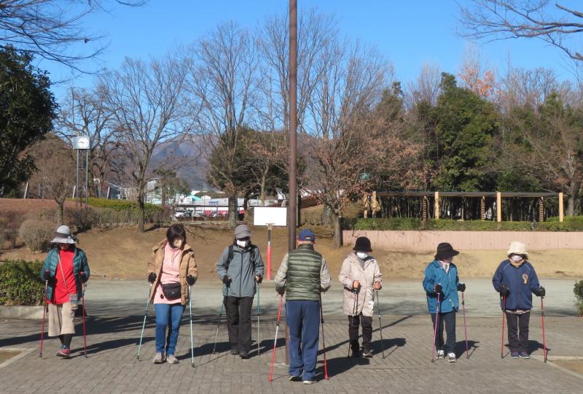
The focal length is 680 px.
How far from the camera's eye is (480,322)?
14383 millimetres

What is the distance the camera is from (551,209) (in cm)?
4581

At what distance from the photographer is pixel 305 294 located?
7941 millimetres

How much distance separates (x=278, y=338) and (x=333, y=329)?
1.61 m

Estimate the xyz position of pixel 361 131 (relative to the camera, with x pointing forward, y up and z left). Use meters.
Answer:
(33.38, 3.19, -3.44)

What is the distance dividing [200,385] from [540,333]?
7.48 m

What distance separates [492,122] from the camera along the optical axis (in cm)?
4534

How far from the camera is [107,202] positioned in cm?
4325

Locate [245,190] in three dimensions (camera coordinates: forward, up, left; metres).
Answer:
(41.78, 0.38, 2.79)

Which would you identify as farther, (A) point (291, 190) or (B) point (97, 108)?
(B) point (97, 108)

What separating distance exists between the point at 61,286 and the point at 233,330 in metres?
2.37

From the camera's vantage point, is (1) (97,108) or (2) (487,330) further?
(1) (97,108)

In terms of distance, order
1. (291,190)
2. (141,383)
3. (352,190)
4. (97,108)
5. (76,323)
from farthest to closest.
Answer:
1. (97,108)
2. (352,190)
3. (76,323)
4. (291,190)
5. (141,383)

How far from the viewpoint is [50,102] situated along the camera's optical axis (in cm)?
1204

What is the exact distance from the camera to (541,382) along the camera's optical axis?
318 inches

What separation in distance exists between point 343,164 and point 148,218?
12747mm

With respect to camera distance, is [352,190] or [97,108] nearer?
[352,190]

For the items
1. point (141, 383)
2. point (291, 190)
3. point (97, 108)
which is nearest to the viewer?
point (141, 383)

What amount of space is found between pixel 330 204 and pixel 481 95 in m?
34.9

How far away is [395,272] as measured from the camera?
103 ft

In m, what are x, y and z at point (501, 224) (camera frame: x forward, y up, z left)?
(35.78, -1.43, -10.98)

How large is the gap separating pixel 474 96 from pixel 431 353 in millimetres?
38134

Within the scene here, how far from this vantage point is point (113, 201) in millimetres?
45125
